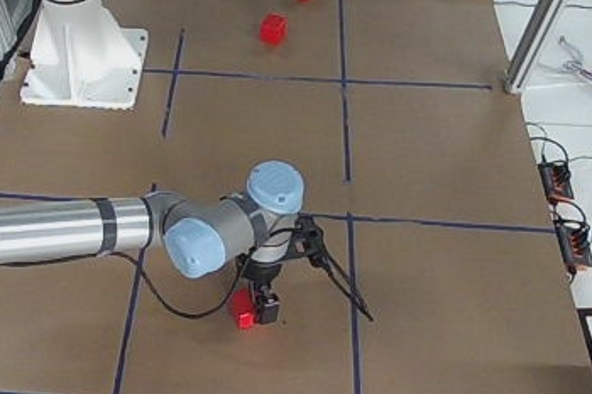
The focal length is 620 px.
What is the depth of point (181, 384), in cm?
103.9
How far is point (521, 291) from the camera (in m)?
1.15
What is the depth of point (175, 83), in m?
1.46
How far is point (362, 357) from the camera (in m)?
1.07
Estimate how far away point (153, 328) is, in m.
1.10
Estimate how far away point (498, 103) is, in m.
1.42
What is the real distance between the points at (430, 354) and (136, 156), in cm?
70.6
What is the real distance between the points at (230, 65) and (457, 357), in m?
0.84
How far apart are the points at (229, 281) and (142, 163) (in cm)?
34.3
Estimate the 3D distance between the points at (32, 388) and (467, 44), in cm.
126.7
